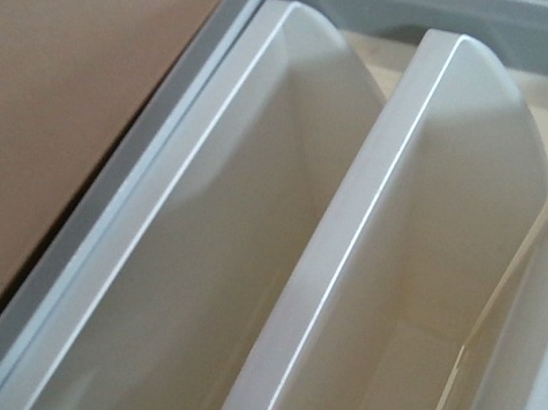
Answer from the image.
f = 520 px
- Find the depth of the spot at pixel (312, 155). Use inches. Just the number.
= 11.2
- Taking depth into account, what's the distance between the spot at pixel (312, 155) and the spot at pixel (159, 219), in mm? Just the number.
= 107
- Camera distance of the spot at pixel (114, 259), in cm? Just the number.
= 15.5
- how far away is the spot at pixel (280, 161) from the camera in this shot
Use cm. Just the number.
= 27.2
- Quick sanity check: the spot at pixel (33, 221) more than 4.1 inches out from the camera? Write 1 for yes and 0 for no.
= 1
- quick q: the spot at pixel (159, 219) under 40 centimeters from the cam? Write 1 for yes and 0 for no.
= 1
